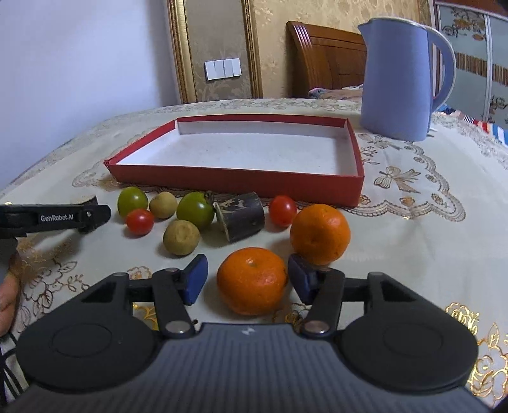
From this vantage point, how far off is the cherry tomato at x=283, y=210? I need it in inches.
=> 7.6 in.
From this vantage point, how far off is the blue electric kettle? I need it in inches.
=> 12.9 in.
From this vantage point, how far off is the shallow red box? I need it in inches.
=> 11.9 in.
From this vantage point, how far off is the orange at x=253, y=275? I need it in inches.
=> 4.6 in.
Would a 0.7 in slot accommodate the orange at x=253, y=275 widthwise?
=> No.
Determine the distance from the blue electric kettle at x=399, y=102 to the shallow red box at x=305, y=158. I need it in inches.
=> 8.9 in.
